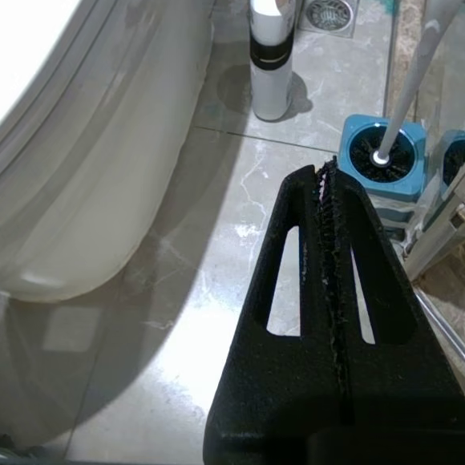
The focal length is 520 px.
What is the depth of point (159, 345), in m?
0.66
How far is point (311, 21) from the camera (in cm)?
87.9
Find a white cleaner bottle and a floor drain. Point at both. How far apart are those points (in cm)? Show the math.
White cleaner bottle: pixel (271, 2), depth ≈ 60.7 cm
Floor drain: pixel (328, 10), depth ≈ 89.0 cm
Gap in the image plane ≈ 14.4 cm
Depth gap = 89.0 - 60.7 = 28.3 cm
Straight-line distance = √(gap in the image plane² + depth gap²) = √(14.4² + 28.3²) = 31.8 cm
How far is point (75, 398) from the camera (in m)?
0.63
